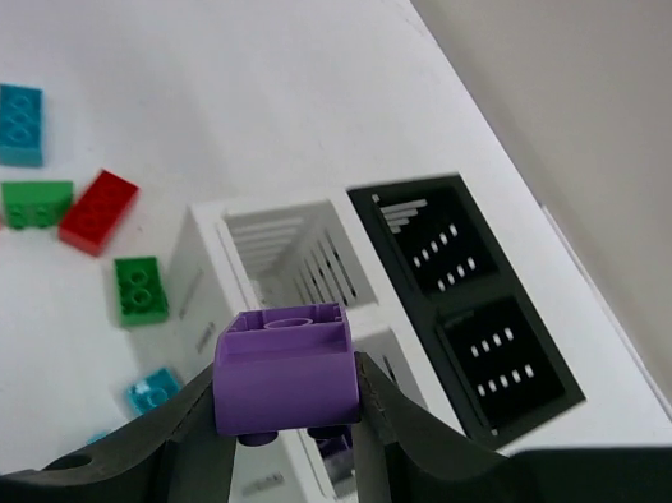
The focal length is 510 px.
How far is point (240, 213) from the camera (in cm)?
29.3
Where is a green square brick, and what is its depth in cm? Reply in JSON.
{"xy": [145, 303], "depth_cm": 36.4}
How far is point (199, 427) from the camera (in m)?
0.094
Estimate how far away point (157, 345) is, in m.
0.376
